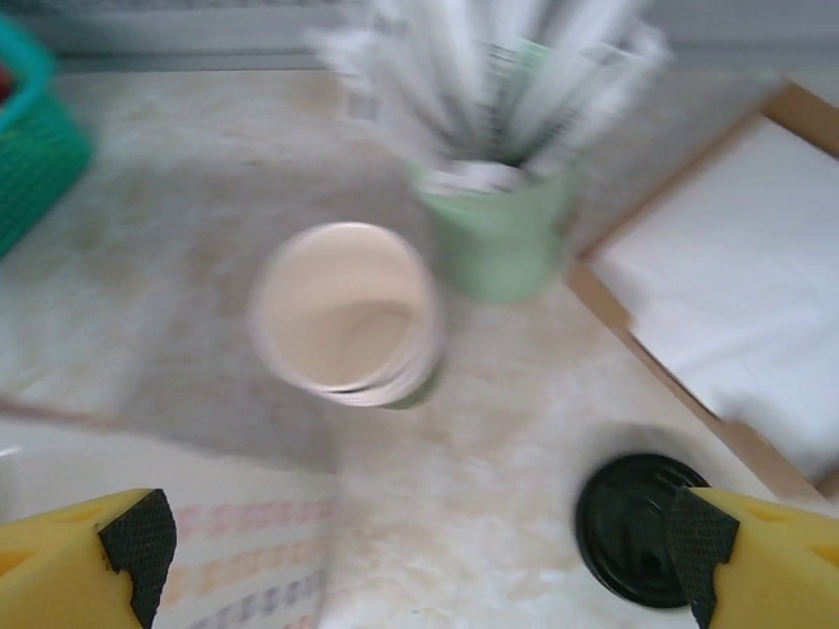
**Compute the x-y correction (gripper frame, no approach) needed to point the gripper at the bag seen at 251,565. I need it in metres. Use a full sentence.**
To line the gripper up with the bag seen at 251,565 in its own frame, it should move 0.085 metres left and 0.151 metres down.

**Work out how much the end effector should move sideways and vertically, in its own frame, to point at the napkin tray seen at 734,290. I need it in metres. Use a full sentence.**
To line the gripper up with the napkin tray seen at 734,290 in its own frame, it should move 0.221 metres right and 0.065 metres down.

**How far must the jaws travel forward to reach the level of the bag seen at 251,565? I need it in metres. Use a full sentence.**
Depth-wise, along the approach, the bag seen at 251,565 lies in front of the fingers by 0.110 metres.

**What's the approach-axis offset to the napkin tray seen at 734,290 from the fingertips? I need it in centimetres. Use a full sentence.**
Counting only the direction the gripper points, the napkin tray seen at 734,290 is ahead of the jaw tips by 26.2 centimetres.

